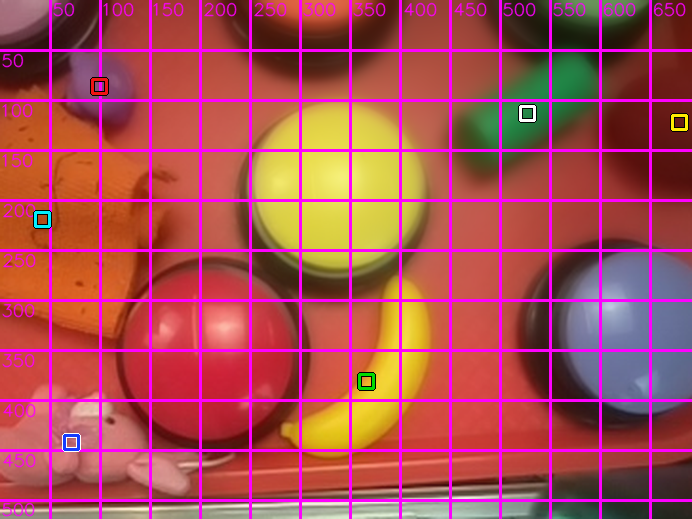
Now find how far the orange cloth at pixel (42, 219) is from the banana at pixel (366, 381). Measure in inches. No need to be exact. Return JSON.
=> {"answer_in": 6}
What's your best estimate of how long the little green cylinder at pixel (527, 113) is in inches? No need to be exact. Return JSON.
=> {"answer_in": 3}
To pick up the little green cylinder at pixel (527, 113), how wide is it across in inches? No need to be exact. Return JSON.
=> {"answer_in": 1}
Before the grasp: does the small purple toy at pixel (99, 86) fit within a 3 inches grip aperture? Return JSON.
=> {"answer": true}
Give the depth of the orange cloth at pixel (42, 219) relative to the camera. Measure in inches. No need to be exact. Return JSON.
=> {"answer_in": 11}
